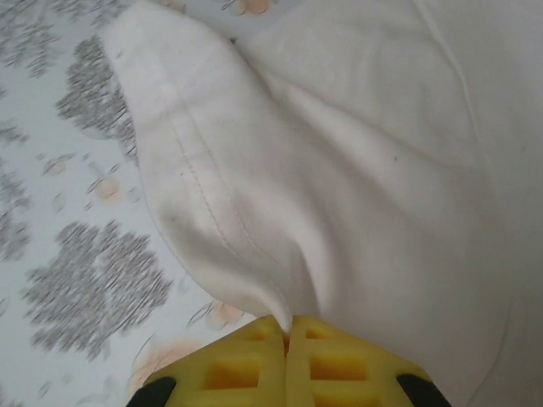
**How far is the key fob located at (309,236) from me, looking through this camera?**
I don't see any key fob in this image.

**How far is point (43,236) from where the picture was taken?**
16.3 cm.

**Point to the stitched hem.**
(215,208)

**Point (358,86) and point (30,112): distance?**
16.1 cm.

